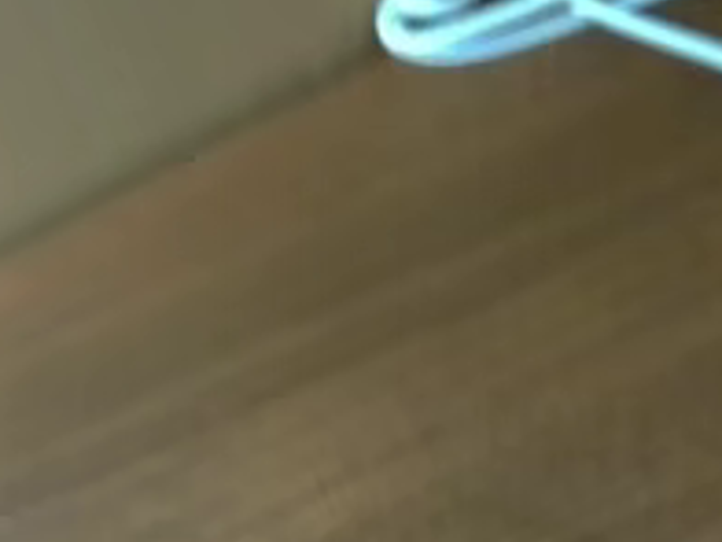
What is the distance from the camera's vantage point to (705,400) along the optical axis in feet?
1.38

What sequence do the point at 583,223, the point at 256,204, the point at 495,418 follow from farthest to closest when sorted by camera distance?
the point at 256,204 > the point at 583,223 > the point at 495,418

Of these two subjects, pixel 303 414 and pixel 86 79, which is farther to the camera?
pixel 86 79

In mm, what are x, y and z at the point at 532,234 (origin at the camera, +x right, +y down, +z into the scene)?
(68, -14, 472)

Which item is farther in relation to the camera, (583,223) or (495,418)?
(583,223)

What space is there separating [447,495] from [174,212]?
7.07 inches

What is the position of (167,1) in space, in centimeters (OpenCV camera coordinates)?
(-7.4, -10.3, 47.2)

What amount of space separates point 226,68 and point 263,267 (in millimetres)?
87

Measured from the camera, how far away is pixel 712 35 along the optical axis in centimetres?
50.4

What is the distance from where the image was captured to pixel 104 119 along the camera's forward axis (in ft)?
1.65

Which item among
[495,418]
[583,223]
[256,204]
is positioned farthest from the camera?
[256,204]

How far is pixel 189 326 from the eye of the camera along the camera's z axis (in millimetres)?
486

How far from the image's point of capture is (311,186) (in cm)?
50.9

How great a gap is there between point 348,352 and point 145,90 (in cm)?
13.9

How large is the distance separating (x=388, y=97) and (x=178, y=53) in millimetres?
92

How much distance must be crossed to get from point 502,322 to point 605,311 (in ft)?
0.13

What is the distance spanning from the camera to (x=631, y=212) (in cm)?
46.8

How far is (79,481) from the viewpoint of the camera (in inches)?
18.13

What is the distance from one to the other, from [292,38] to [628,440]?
0.732 ft

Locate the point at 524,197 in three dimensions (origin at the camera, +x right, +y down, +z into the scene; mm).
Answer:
(67, -29, 482)

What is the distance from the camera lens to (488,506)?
0.42m

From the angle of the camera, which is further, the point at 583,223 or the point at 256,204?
the point at 256,204

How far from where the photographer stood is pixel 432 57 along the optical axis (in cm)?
52.6
